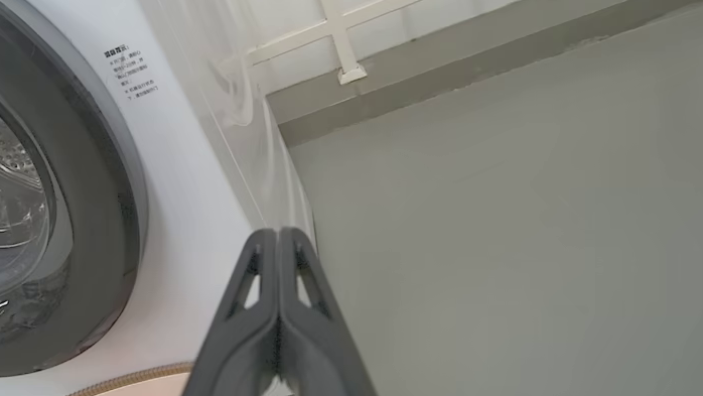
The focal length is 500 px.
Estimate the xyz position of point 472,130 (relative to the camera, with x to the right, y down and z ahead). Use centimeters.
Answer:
(25.3, -14.4, 112.6)

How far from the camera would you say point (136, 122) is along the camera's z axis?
0.42 metres

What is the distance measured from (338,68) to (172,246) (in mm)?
1100

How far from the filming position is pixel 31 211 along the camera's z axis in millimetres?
495

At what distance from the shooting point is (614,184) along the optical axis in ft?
2.78

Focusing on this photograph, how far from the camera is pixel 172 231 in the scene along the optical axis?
1.569 feet

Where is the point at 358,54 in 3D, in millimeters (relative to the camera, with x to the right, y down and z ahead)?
(13, -429, 1518)

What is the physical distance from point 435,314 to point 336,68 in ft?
3.13

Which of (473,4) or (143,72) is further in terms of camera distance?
(473,4)

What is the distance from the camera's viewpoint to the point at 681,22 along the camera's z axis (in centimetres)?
122.3

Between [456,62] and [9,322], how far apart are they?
1118 mm

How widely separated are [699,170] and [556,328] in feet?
1.21

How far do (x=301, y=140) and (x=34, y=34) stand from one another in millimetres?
1010

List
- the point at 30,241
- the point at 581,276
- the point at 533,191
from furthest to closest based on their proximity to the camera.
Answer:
the point at 533,191
the point at 581,276
the point at 30,241

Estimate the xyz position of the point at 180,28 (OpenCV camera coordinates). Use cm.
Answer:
(-16.6, -16.5, 46.1)

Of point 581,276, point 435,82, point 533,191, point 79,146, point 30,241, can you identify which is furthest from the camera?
point 435,82

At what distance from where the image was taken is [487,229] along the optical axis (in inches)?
33.16

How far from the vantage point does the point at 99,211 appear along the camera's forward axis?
0.42 meters

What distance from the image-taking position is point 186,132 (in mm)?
428

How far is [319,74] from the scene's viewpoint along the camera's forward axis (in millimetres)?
1495

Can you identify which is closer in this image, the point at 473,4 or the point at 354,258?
the point at 354,258

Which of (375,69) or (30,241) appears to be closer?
(30,241)

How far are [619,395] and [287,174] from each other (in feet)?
1.77
